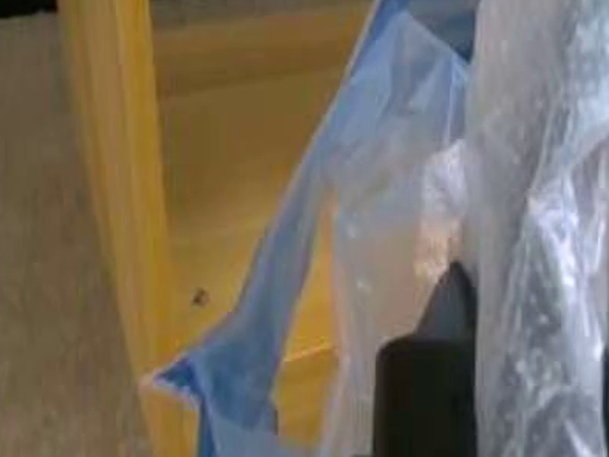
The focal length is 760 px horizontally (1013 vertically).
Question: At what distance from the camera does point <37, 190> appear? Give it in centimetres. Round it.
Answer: ~81 centimetres

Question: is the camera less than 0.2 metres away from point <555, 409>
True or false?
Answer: true

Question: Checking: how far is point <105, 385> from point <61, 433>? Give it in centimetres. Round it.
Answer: ~5 centimetres

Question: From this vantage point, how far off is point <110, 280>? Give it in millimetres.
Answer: ~721 millimetres

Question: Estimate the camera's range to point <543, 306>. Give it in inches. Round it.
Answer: ~4 inches

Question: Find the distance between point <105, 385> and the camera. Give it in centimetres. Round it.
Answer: ~65 centimetres

